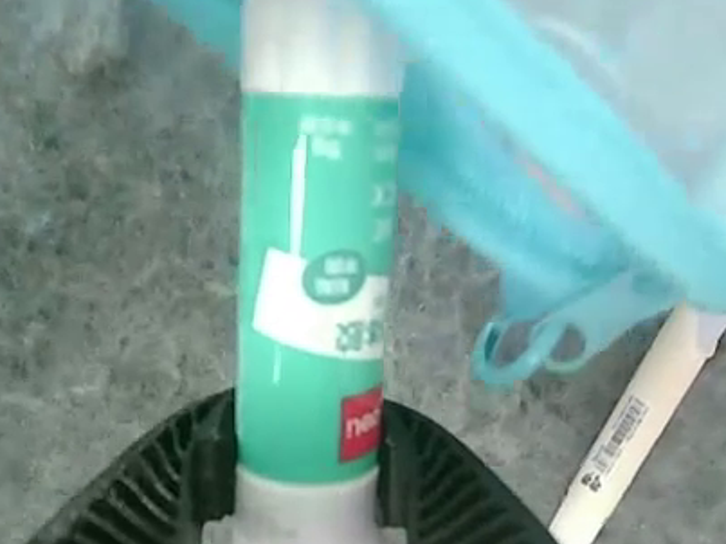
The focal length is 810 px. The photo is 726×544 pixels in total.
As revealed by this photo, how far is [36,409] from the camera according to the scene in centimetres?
20.5

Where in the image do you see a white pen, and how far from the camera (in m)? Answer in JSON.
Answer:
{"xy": [649, 418], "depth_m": 0.207}

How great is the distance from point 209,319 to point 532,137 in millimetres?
130

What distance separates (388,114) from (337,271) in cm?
2.1

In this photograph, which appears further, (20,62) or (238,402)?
(20,62)

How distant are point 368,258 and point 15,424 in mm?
141

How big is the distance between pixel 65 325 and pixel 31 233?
0.024 meters

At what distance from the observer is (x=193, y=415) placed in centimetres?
12.0

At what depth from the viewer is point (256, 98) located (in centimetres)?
9.9

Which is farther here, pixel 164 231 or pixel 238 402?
pixel 164 231

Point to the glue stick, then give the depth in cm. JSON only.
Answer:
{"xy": [308, 310], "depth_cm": 10.4}

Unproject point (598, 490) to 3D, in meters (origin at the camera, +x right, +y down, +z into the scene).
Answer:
(0.062, 0.058, 0.214)

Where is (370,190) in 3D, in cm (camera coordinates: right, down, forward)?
(0.1, -1.0, 10.2)

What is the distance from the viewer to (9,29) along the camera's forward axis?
0.183m

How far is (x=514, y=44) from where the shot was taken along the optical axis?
0.283ft

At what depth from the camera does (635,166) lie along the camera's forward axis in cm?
9.1

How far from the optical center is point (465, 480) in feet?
0.360

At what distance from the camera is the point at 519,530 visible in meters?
0.100

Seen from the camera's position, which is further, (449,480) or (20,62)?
(20,62)
